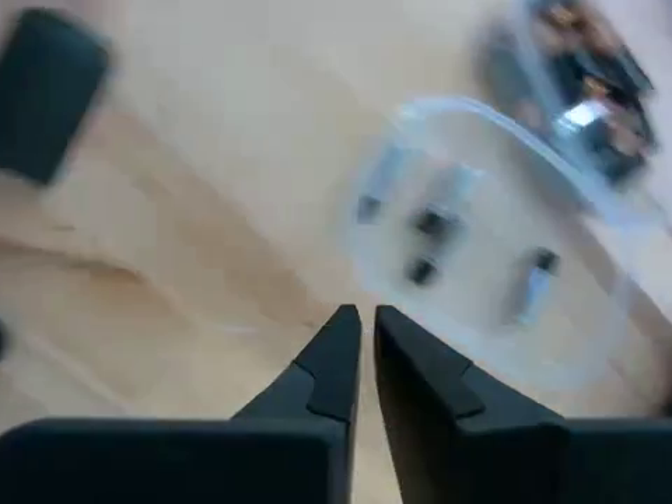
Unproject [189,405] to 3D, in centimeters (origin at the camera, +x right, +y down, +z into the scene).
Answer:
(-7.1, 7.4, 21.8)

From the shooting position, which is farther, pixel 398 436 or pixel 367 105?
pixel 367 105

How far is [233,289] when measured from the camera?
0.723ft

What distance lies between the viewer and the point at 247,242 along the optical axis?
22.1 centimetres

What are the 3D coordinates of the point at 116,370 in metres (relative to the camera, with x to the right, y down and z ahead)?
(-0.102, 0.055, 0.209)

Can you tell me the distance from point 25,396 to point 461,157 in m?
0.242

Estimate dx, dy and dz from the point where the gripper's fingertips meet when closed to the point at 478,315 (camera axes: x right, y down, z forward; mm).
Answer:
(69, 16, 144)

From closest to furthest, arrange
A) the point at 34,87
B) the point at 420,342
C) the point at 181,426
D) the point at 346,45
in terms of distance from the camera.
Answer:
the point at 181,426 → the point at 420,342 → the point at 34,87 → the point at 346,45

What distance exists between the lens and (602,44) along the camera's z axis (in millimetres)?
244

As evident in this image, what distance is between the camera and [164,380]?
0.215 meters

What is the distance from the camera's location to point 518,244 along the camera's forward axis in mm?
258

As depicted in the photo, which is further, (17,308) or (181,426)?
(17,308)

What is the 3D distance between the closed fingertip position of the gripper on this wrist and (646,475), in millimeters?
74

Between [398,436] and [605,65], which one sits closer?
[398,436]

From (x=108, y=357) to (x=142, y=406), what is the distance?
2.8cm

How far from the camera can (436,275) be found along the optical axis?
245mm

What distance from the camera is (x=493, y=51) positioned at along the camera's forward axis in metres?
0.244

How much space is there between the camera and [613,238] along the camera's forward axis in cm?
27.4

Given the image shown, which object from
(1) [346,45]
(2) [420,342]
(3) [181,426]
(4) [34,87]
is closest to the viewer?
(3) [181,426]

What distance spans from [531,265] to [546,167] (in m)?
0.057

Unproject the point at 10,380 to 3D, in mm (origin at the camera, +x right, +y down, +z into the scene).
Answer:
(-145, 57, 199)

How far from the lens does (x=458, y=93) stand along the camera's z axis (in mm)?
245

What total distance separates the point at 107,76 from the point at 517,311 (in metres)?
0.243

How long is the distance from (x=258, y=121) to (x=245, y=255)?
0.066 m

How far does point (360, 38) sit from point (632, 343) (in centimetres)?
24.4

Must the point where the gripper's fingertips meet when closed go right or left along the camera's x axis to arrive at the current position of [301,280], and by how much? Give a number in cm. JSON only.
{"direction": "left", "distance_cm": 2.7}

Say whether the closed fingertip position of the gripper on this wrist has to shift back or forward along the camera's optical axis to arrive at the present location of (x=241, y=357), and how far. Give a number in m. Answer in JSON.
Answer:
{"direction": "forward", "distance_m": 0.114}
